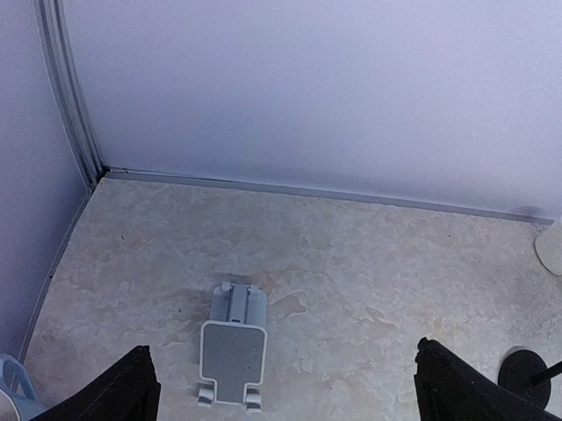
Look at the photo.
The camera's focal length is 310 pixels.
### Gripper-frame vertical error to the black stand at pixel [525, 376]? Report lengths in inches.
down by 10.2 inches

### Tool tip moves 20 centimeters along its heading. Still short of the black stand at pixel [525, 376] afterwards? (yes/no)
no

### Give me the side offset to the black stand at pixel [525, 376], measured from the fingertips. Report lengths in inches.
right by 13.7 inches

